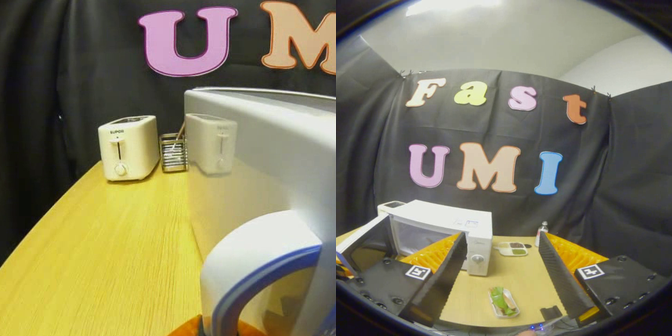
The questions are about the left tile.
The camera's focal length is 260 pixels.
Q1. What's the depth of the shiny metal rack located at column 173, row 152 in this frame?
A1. Approximately 26.8 in.

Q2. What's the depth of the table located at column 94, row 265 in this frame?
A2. Approximately 13.3 in.

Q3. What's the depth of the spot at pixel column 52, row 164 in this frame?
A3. Approximately 32.4 in.

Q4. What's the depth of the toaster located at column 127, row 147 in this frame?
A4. Approximately 23.8 in.

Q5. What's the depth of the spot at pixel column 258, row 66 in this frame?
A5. Approximately 27.6 in.

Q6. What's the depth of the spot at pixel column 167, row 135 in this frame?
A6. Approximately 27.3 in.

